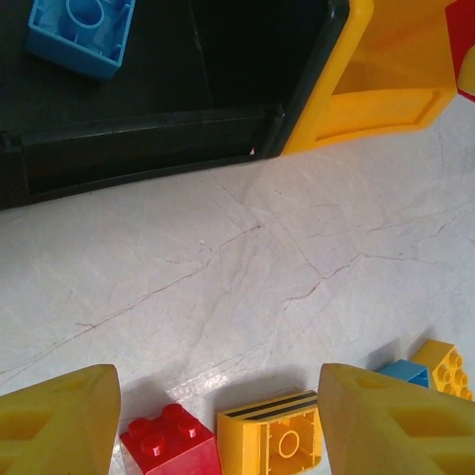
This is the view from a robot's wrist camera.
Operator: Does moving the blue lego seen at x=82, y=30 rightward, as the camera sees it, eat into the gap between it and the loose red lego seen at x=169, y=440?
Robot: yes
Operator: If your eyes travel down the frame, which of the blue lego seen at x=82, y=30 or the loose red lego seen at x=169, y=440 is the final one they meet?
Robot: the loose red lego
